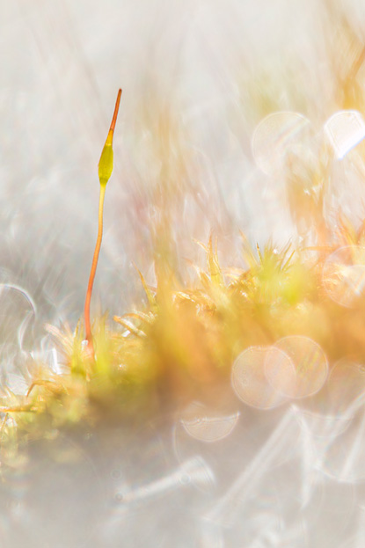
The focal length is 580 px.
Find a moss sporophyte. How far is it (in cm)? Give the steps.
Pixel: (102, 179)
Endpoints: (89, 355), (118, 91)
Apparent size = √((118 − 89)² + (355 − 91)²) = 266 px
Physical size ≈ 1.2 cm
Depth = focal length × physical size ÷ apparent size = 580 × 1.2 ÷ 266 = 2.6 cm
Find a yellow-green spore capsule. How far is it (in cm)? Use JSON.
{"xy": [108, 149], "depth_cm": 2.7}
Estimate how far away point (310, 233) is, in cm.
2.8
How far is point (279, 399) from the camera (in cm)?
2.4
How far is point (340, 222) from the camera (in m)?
0.027
